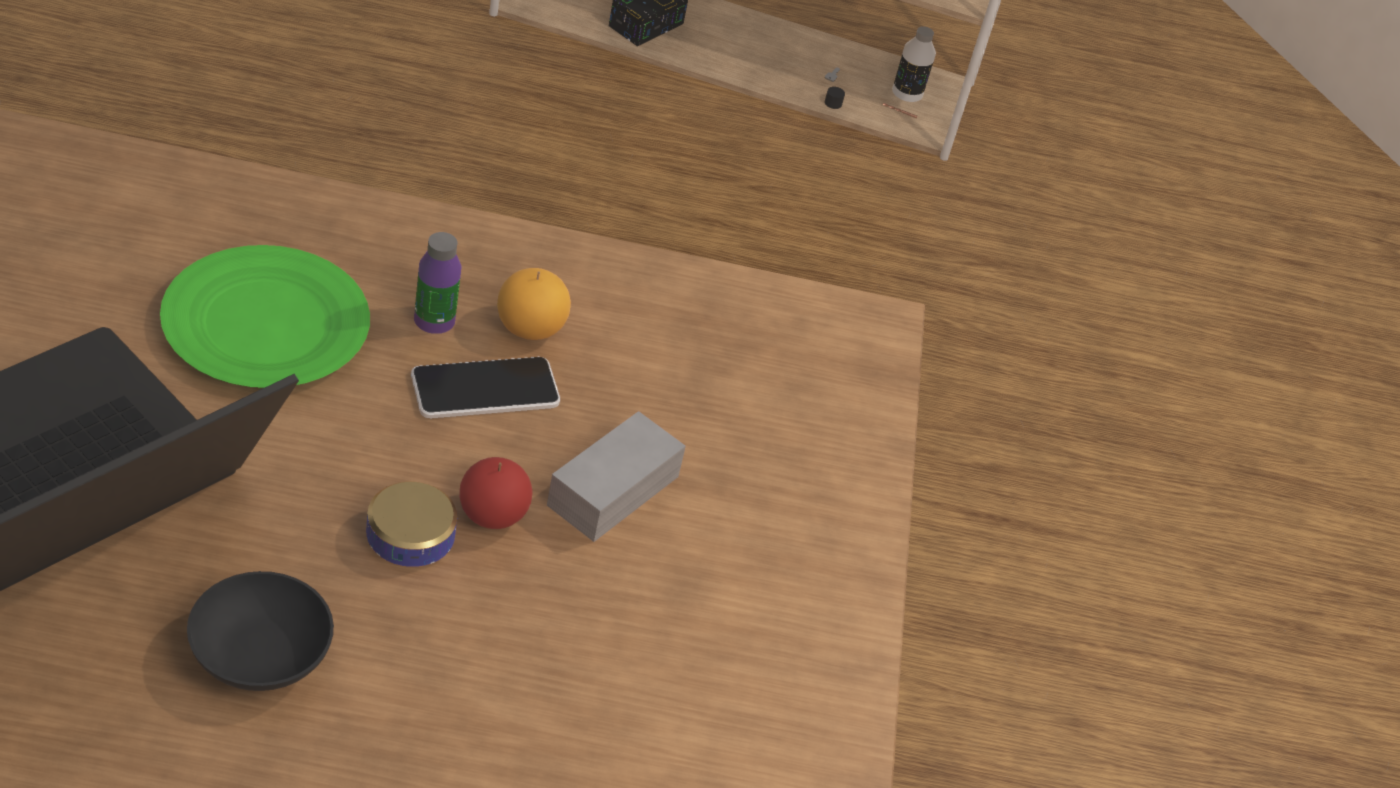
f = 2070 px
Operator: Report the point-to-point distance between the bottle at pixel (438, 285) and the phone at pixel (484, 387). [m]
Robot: Roughly 0.12m in a straight line.
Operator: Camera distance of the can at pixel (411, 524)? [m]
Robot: It's 1.96m away.
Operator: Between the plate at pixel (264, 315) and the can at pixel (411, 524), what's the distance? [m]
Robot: roughly 0.34m
